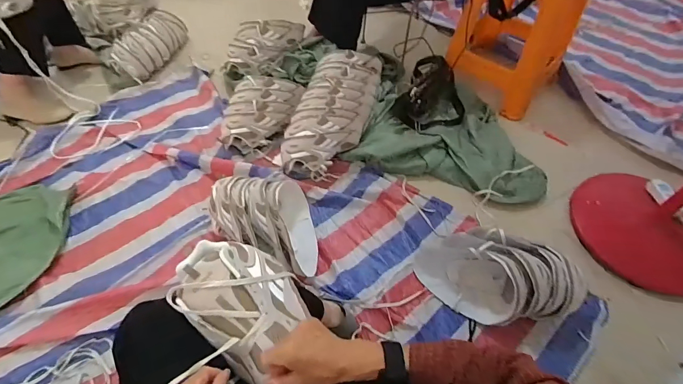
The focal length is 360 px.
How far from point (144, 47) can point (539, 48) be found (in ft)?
4.495

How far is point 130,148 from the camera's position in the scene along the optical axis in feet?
3.873

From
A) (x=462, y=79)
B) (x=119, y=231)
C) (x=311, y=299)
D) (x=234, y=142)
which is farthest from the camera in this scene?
(x=462, y=79)

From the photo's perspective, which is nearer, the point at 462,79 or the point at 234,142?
the point at 234,142

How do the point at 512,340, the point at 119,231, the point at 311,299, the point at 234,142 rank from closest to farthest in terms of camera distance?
the point at 311,299 < the point at 512,340 < the point at 119,231 < the point at 234,142

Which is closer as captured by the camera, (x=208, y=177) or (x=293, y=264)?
(x=293, y=264)

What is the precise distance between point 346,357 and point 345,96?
0.891 meters

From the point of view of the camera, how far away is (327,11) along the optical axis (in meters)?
1.319

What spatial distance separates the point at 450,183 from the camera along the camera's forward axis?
43.25 inches

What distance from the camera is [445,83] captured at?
1.264 m

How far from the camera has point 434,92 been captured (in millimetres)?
1285

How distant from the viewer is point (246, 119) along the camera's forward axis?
1.080 meters

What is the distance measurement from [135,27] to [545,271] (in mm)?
1602

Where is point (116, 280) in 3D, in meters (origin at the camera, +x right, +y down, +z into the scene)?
(-0.578, 0.227, 0.915)

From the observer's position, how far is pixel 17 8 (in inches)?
41.44

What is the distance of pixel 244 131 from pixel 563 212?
953mm

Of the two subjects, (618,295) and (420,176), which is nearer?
(618,295)

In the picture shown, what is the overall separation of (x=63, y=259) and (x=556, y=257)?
3.957 feet

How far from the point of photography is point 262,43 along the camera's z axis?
1334 mm

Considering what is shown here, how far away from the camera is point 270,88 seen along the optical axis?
1189 millimetres

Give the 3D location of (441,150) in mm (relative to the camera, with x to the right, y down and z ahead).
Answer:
(309, -127, 1100)

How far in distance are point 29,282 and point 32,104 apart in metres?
0.746

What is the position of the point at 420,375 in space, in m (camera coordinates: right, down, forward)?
(0.092, 0.214, 0.415)
